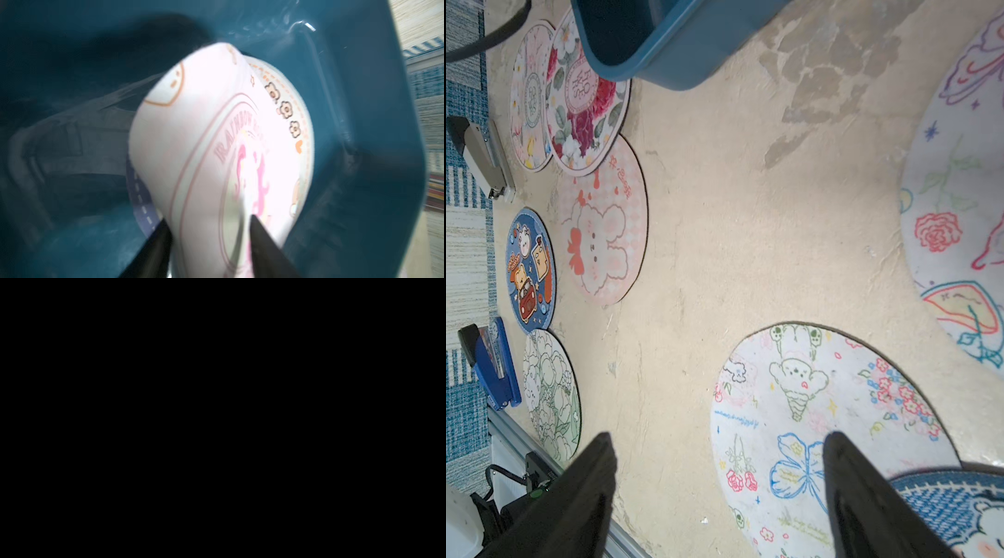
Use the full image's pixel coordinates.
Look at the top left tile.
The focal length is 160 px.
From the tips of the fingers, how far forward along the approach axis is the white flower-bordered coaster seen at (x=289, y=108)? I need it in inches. Close to 3.7in.
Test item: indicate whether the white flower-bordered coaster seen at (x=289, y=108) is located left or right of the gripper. Going by the photo, right.
